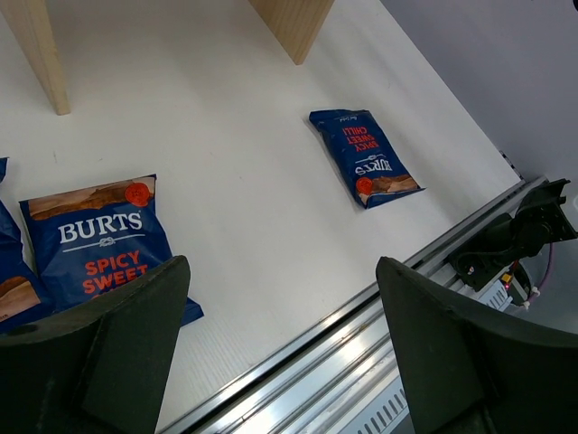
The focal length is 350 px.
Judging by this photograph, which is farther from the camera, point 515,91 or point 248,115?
point 515,91

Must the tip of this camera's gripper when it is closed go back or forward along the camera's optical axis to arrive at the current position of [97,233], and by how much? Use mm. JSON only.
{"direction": "forward", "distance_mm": 201}

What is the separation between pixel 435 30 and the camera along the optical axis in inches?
32.65

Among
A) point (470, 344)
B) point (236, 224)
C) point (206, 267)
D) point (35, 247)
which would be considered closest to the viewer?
point (470, 344)

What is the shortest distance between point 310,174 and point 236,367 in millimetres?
286

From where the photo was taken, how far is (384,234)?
53.4cm

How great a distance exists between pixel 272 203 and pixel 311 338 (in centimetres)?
18.2

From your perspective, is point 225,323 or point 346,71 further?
point 346,71

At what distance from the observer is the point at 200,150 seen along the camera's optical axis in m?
0.48

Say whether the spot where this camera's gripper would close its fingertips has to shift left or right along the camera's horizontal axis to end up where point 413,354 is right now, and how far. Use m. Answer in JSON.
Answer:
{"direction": "right", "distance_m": 0.041}

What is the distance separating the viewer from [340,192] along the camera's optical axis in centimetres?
53.6

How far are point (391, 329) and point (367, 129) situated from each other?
1.641ft

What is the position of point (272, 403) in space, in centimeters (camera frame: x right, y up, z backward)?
(-2.0, -19.7, -37.6)

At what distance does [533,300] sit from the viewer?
593 millimetres

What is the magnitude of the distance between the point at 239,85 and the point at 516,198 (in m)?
0.58

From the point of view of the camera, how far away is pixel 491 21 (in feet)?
2.42

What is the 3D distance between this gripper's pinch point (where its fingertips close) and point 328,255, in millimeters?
338

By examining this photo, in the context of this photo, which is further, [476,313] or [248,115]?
[248,115]

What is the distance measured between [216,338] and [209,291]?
2.07 inches

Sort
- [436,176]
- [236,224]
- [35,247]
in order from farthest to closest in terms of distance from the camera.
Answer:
[436,176] → [236,224] → [35,247]

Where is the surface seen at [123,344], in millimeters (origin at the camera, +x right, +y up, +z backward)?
(-43, -32, -90)

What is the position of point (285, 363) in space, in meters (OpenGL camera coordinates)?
(-0.005, -0.163, -0.402)

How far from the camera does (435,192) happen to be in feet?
2.03

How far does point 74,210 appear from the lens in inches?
13.85

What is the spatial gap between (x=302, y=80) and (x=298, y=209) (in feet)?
0.84

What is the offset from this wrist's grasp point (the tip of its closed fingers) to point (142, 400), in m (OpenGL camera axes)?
(-0.041, -0.033, 0.048)

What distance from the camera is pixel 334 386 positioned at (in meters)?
0.41
